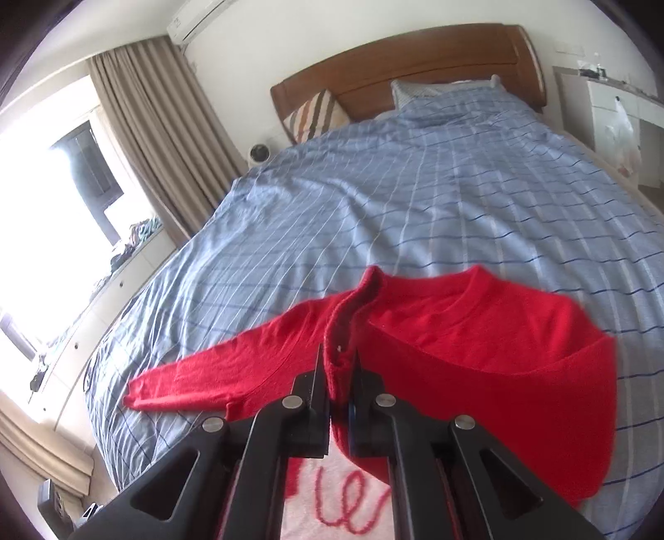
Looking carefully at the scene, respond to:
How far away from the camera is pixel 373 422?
0.072 meters

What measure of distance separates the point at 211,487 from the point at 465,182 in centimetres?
56.1

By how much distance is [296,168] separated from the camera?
990mm

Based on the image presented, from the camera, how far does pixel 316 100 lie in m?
1.335

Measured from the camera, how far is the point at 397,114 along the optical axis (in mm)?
1051

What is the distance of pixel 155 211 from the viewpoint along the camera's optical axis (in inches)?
59.82

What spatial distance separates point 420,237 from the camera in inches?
14.36

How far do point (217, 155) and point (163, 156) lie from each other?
0.555 metres

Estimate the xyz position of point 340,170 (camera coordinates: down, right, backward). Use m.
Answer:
(-0.379, 0.016, -0.790)

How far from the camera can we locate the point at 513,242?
27.5cm

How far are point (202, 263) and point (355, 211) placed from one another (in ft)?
1.431

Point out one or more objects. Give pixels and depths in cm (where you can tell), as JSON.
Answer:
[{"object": "wooden headboard", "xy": [415, 70]}, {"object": "curtain", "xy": [165, 137], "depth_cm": 144.0}, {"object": "striped cushion", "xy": [317, 114], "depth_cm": 137.1}]

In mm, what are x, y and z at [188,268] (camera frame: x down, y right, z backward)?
(-47, -431, -659)

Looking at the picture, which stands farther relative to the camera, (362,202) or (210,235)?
(210,235)

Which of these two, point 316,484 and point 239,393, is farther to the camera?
point 239,393

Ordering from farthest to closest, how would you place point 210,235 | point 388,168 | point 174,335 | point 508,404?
1. point 210,235
2. point 388,168
3. point 174,335
4. point 508,404

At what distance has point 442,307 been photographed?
0.853ft

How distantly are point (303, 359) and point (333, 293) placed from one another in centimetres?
10.5
